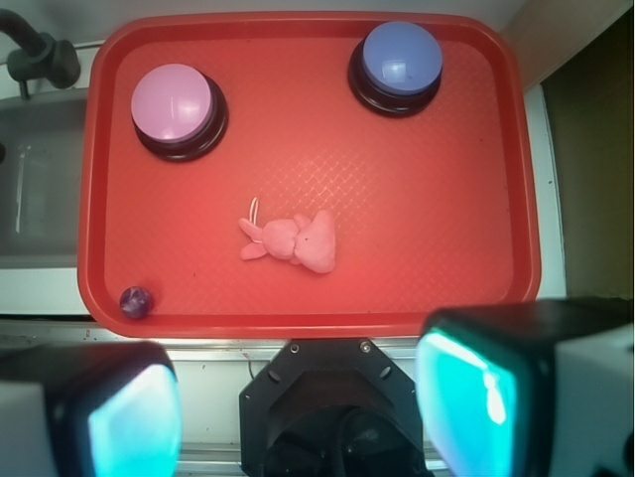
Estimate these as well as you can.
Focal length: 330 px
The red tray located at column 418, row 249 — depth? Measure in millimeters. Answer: 291 millimeters
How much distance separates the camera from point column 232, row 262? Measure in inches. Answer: 11.3 inches
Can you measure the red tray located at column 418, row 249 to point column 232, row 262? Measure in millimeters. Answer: 165 millimeters
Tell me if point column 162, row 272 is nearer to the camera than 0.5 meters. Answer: yes
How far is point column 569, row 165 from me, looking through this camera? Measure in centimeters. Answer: 28.9 centimeters
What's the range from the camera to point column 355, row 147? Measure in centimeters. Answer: 29.9 centimeters
